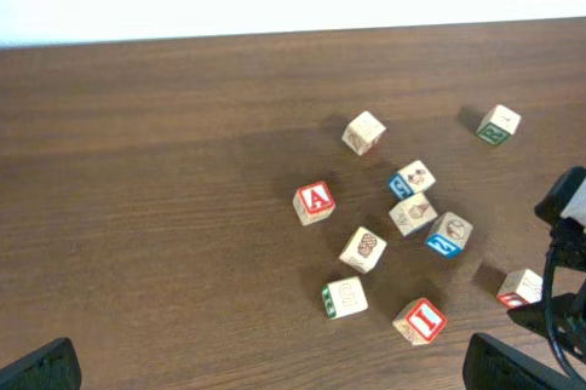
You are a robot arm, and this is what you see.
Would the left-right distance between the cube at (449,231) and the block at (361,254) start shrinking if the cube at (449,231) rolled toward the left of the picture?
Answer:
yes
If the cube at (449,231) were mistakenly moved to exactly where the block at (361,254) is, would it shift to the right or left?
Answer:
left
